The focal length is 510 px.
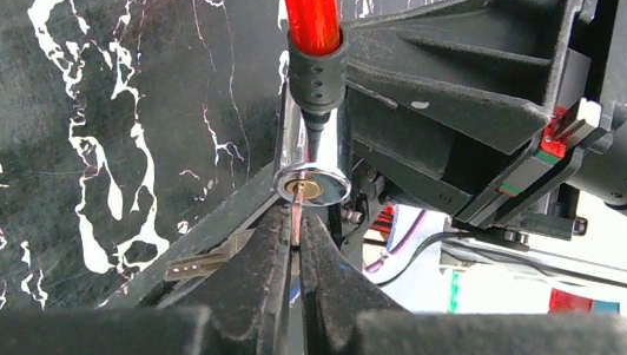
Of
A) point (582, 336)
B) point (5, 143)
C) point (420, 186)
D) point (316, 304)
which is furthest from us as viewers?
point (420, 186)

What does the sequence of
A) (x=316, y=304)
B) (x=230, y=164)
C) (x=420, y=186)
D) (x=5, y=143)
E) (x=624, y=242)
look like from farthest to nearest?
(x=624, y=242) > (x=230, y=164) > (x=420, y=186) > (x=5, y=143) > (x=316, y=304)

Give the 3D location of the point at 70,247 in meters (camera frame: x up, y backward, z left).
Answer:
(-0.024, -0.172, 0.083)

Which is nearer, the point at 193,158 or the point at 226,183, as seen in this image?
the point at 193,158

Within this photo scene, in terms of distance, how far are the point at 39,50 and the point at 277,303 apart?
11.4 cm

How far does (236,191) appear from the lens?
257mm

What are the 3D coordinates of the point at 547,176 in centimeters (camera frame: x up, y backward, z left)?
(0.0, -16.7, -7.6)

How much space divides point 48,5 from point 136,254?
0.320 feet

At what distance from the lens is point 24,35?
14.4 cm

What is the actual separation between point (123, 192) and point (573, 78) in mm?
163

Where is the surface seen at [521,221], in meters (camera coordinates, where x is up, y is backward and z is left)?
(-0.030, -0.358, -0.145)

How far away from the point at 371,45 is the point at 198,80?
8.3 centimetres

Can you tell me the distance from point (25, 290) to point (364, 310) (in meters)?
0.128

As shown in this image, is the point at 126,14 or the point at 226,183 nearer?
the point at 126,14

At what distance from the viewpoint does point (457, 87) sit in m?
0.153

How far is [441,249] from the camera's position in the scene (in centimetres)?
75.5

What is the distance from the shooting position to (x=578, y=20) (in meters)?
0.174

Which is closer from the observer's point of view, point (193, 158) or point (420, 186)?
point (420, 186)

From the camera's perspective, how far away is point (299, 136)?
0.504ft

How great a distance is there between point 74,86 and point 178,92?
5.0 cm

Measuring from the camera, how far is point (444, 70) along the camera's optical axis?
0.170 metres

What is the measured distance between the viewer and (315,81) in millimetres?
139

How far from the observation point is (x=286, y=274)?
4.20 inches
